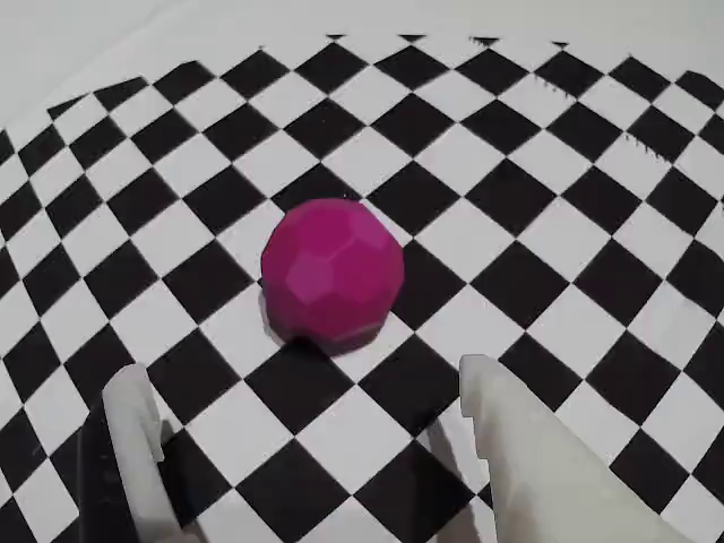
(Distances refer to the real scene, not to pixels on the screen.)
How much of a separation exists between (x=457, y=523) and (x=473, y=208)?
0.087 m

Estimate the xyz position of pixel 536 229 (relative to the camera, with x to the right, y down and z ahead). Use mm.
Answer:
(36, -11, 171)

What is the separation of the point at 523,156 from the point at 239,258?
3.52 inches

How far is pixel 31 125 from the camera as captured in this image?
0.199 meters

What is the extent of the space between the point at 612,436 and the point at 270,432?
83mm

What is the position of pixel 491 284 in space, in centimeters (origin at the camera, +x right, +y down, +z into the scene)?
(2.2, 0.5, 16.3)

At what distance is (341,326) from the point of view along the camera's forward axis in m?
0.136

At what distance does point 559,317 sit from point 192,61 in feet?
0.529

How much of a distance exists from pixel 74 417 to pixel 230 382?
4.8 cm

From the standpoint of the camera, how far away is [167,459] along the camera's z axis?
0.136 meters

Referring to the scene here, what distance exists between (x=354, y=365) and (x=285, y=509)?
40mm

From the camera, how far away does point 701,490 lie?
0.132 metres

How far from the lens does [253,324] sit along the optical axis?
0.157 m

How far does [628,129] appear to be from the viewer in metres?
0.192

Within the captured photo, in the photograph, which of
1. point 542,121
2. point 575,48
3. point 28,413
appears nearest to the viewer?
point 28,413

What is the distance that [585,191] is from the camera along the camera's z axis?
17.8cm

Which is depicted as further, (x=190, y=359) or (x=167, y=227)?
(x=167, y=227)

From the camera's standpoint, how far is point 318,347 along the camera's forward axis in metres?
0.153

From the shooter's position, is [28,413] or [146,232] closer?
[28,413]

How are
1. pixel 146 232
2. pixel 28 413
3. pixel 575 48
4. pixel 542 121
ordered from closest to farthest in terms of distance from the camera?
1. pixel 28 413
2. pixel 146 232
3. pixel 542 121
4. pixel 575 48

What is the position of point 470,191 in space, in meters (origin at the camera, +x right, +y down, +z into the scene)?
(0.018, -0.022, 0.178)

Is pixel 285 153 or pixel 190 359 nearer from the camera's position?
pixel 190 359

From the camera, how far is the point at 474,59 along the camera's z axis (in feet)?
0.684
